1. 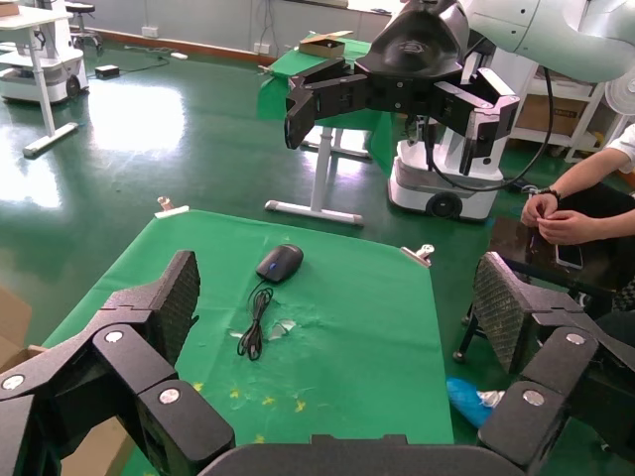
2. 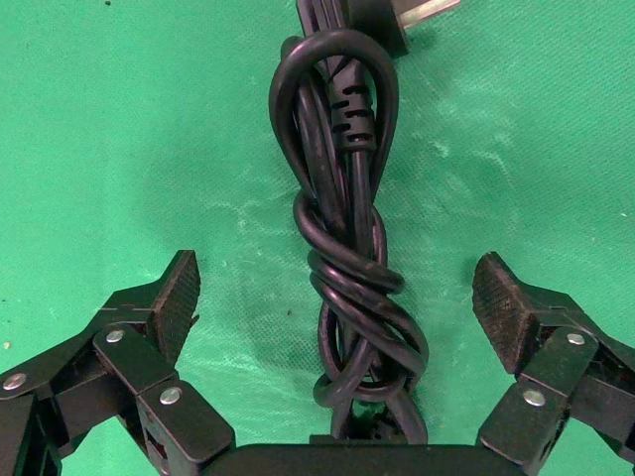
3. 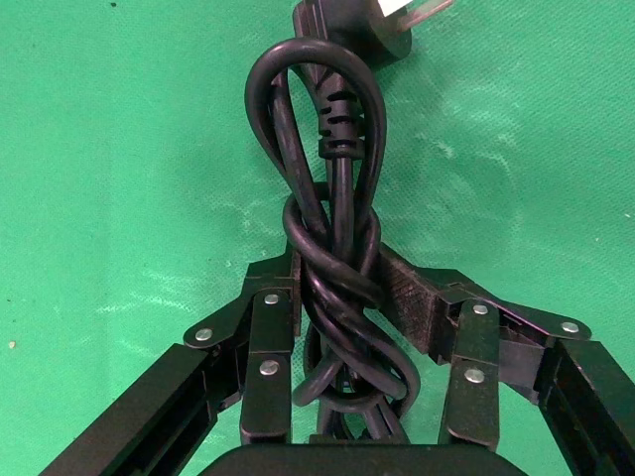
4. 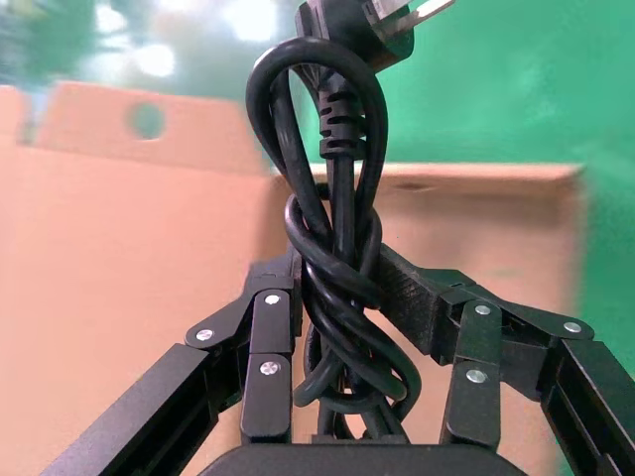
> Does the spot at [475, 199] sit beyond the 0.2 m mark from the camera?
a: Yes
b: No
a
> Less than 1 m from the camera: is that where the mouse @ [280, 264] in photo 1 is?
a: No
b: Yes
b
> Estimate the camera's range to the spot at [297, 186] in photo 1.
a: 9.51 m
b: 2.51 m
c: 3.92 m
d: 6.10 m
b
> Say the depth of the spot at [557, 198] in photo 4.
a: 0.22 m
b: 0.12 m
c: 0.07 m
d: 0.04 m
a
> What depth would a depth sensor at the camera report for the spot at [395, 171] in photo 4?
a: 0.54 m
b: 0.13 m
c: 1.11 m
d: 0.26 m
d
